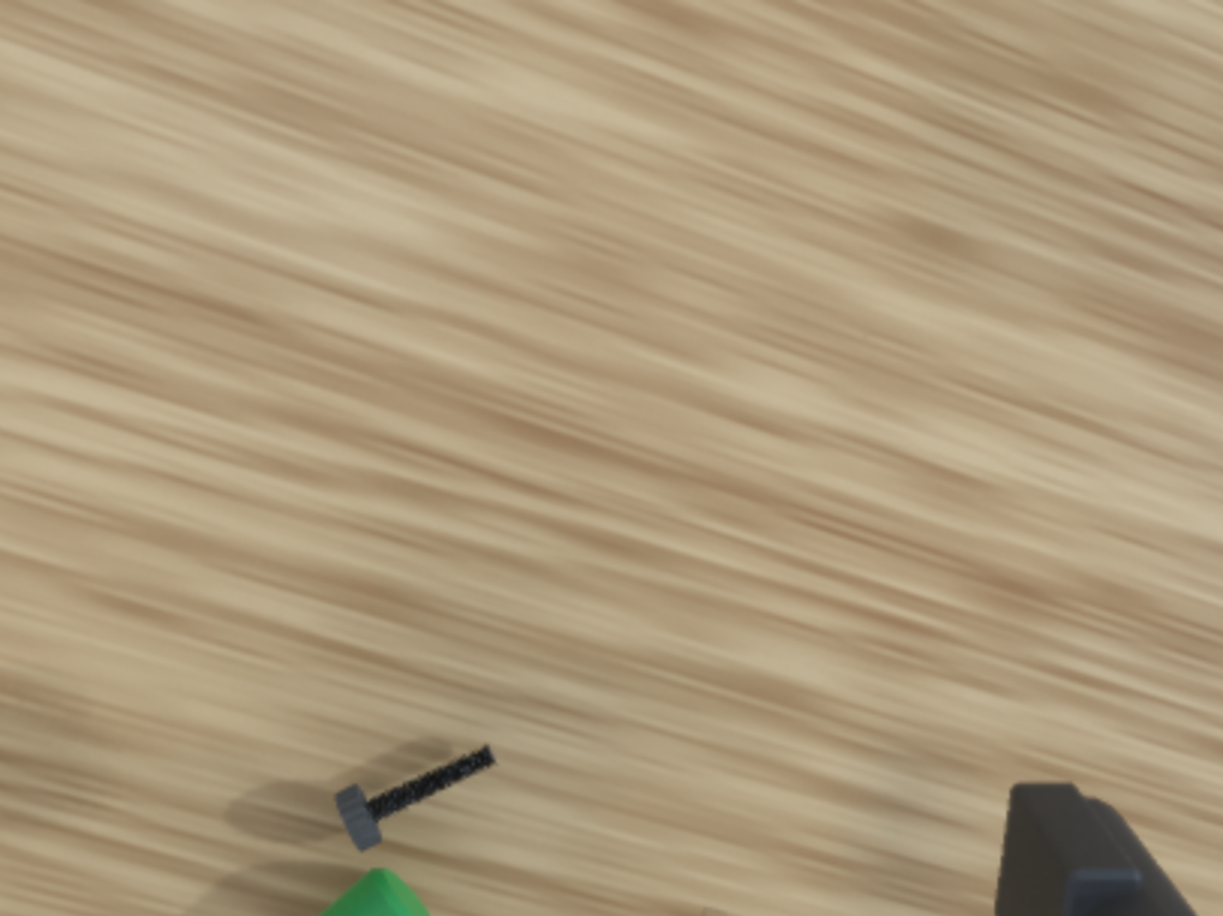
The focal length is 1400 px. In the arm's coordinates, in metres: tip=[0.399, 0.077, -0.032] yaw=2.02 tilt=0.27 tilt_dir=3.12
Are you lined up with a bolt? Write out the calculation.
Bolt: pixel (404, 797)
Going straight down, the gripper lands at: (393, 737)
Offset right in the image ≈ 0.001 m
Offset up in the image ≈ -0.005 m
Image right, in the arm's axes = (cos(yaw), sin(yaw)) = (cos(2.02), sin(2.02)) = (-0.434, 0.901)
Image up, in the arm's axes = (-sin(yaw), cos(yaw)) = (-0.901, -0.434)
Move = offset right * image right + offset up * image up = 0.001 * (-0.434, 0.901) + (-0.005) * (-0.901, -0.434) = (0.004, 0.003) m
New position = tip + move = (0.399, 0.077) + (0.004, 0.003) = (0.403, 0.080) m
Distance to move = sqrt(0.004^2 + 0.003^2) = 0.005 m
Lined up (within 0.02 m)? 0.005 < 0.02, so yes
